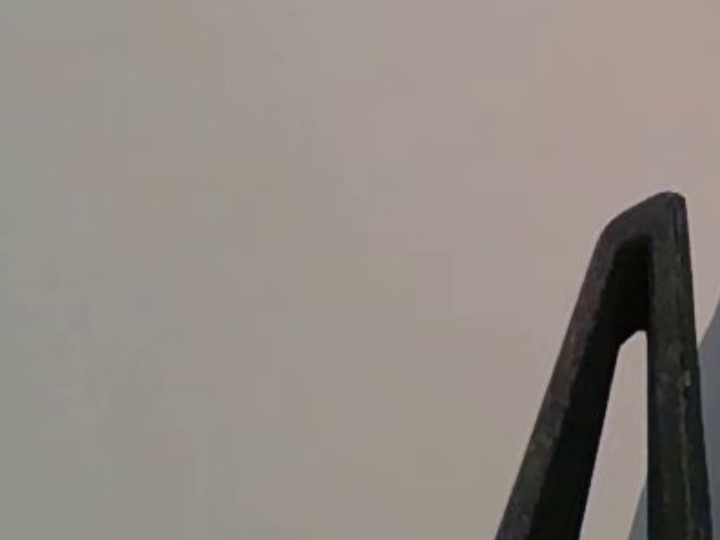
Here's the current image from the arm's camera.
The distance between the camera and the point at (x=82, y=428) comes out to fifty-five centimetres.
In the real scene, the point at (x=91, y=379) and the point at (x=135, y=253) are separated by seven centimetres, point to point.
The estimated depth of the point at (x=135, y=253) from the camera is fifty-one centimetres.
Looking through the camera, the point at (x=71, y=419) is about fifty-five centimetres away.
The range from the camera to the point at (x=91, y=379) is fifty-four centimetres.
